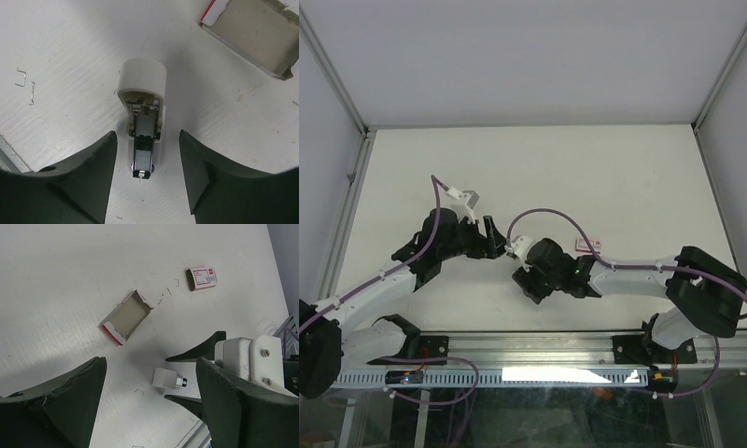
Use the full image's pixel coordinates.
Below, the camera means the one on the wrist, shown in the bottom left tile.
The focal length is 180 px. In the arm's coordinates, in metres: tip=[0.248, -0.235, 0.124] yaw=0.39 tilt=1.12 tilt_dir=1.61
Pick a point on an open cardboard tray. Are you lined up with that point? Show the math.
Open cardboard tray: at (127, 314)
Going straight down, the gripper lands at: (102, 360)
Error right in the picture ≈ 0.033 m
Error up in the picture ≈ 0.065 m
Picture right, in the arm's axes = (cos(yaw), sin(yaw)) = (cos(0.39), sin(0.39)) = (0.925, 0.380)
Picture up, in the arm's axes = (-sin(yaw), cos(yaw)) = (-0.380, 0.925)
Move = error right · picture right + error up · picture up = 0.033 · (0.925, 0.380) + 0.065 · (-0.380, 0.925) = (0.006, 0.073) m
Goal = tip + move = (0.248, -0.235) + (0.006, 0.073) = (0.254, -0.162) m
Distance to move = √(0.006² + 0.073²) = 0.073 m
Lined up (within 0.02 m)? 0.073 ≥ 0.02, so no
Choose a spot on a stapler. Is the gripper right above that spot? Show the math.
Stapler: at (167, 378)
Going straight down, the gripper lands at: (102, 360)
Error right in the picture ≈ 0.095 m
Error up in the picture ≈ -0.026 m
Picture right, in the arm's axes = (cos(yaw), sin(yaw)) = (cos(0.39), sin(0.39)) = (0.925, 0.380)
Picture up, in the arm's axes = (-sin(yaw), cos(yaw)) = (-0.380, 0.925)
Move = error right · picture right + error up · picture up = 0.095 · (0.925, 0.380) + (-0.026) · (-0.380, 0.925) = (0.098, 0.012) m
Goal = tip + move = (0.248, -0.235) + (0.098, 0.012) = (0.346, -0.223) m
Distance to move = √(0.098² + 0.012²) = 0.099 m
Lined up (within 0.02 m)? 0.099 ≥ 0.02, so no
